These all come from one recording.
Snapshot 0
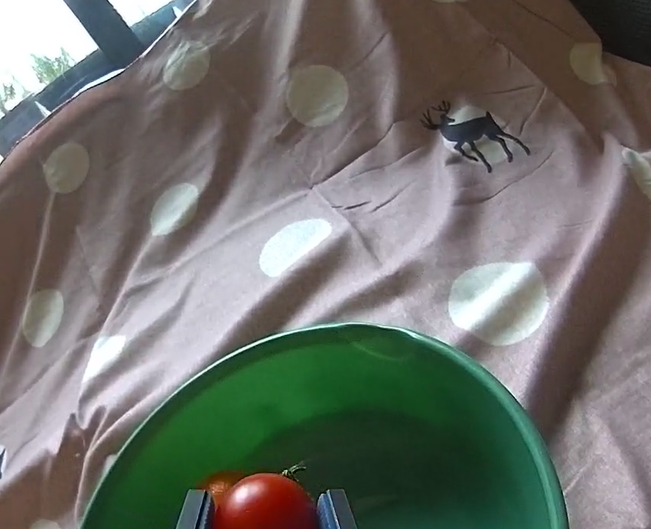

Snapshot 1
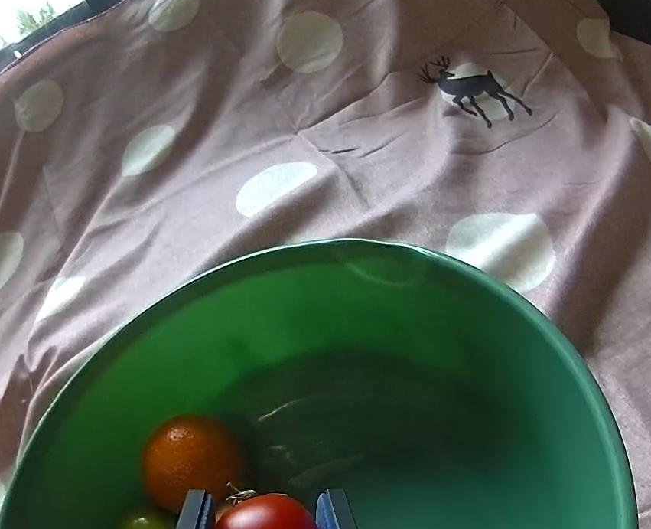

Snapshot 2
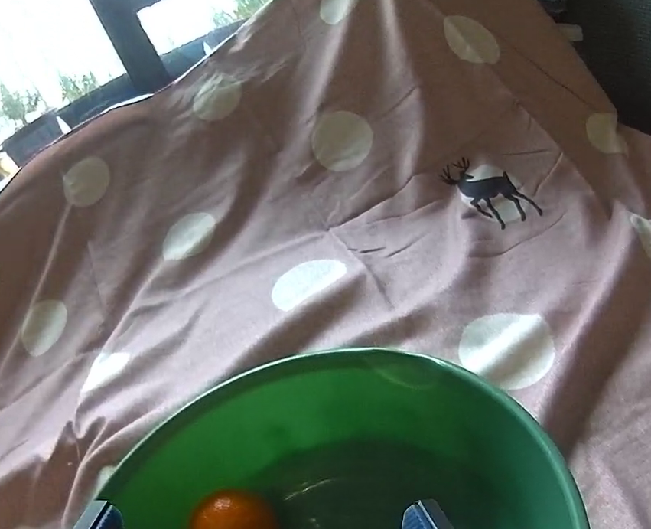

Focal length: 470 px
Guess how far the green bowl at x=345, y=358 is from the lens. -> 20.7 centimeters
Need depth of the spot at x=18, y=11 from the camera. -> 94.9 centimeters
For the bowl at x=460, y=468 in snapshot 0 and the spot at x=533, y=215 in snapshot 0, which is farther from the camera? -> The spot at x=533, y=215 in snapshot 0
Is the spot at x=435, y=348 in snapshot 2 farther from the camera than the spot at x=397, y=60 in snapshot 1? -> Nope
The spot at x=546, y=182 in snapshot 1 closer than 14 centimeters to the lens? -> Nope
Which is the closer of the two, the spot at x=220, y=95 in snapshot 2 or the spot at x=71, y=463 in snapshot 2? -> The spot at x=71, y=463 in snapshot 2
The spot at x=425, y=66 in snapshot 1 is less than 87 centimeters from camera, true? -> Yep
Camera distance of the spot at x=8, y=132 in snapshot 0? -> 110.2 centimeters
